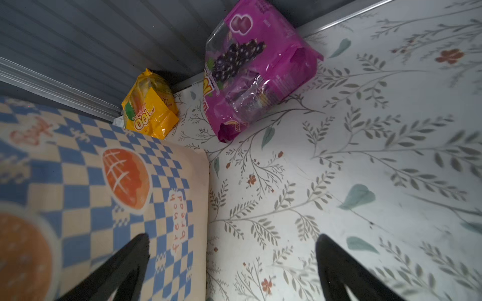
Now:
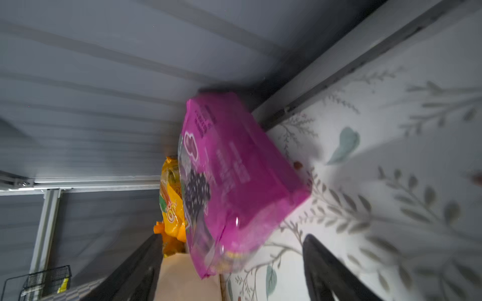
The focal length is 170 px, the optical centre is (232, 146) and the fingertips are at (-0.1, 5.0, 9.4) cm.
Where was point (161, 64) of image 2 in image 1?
out of view
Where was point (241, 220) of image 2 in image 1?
[295, 55]
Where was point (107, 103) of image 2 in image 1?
out of view
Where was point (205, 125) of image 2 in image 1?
[266, 6]
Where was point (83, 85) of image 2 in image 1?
out of view
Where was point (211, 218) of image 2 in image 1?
[265, 58]
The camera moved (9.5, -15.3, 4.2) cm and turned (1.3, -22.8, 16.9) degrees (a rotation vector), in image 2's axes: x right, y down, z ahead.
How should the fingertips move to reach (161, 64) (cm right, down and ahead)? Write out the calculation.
Same point in image 1: out of view, so can't triangulate
Depth ≈ 14.6 cm
Right of the camera ≈ -6.1 cm
Down from the camera ≈ -6.7 cm
From the fingertips = (right, down, depth) - fingertips = (-6.1, -6.7, 14.6) - (-0.1, 5.0, 9.4) = (-6.0, -11.7, 5.2) cm
Between the fingers? no
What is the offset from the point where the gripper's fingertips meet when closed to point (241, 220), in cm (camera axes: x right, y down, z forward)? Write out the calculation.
Same point in image 1: (295, 55)
Lens distortion: small
Without the rotation = (295, 55) rotated by (-1.3, 22.8, -16.9) degrees = (348, 11)
Parallax in y = 11 - 220 = -209 px
Pixels from centre = 11 - 146 = -135 px
Depth = (focal length × move down - pixels from centre × move ahead) / parallax = (170 × (-15.3) - (-135) × 4.2) / (-209) = (-2601 - (-567)) / (-209) = -2034 / (-209) = 9.7 cm
Right of the camera ≈ 0.5 cm
Down from the camera ≈ 4.0 cm
From the fingertips = (right, down, depth) - fingertips = (0.5, 4.0, 9.7) - (-0.1, 5.0, 9.4) = (0.6, -1.0, 0.3) cm
Between the fingers? maybe
